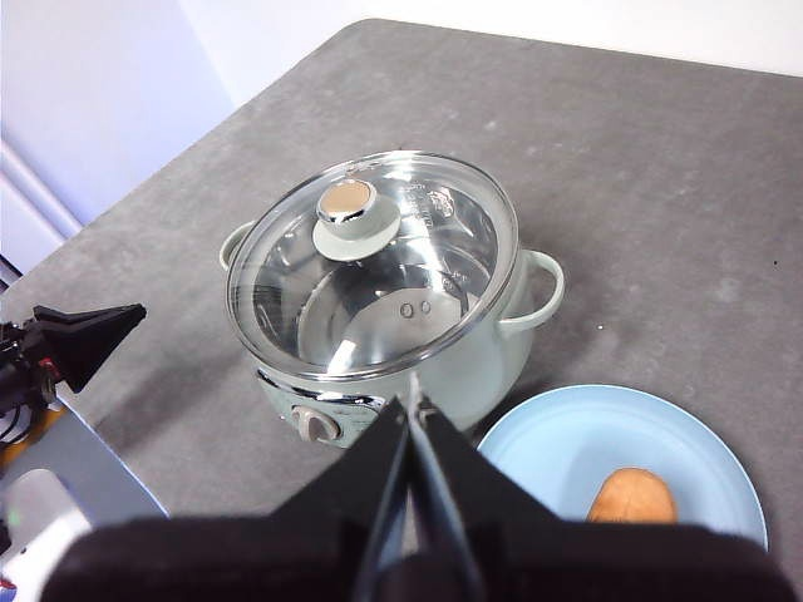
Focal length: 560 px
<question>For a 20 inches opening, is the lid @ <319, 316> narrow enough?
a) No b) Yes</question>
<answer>b)</answer>
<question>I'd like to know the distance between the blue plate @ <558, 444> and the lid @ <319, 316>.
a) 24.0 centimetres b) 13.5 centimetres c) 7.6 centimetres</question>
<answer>a)</answer>
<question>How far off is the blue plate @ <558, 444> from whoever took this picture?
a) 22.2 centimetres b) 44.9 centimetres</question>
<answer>b)</answer>
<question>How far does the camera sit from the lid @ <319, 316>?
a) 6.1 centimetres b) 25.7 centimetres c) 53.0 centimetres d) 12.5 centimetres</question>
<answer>c)</answer>
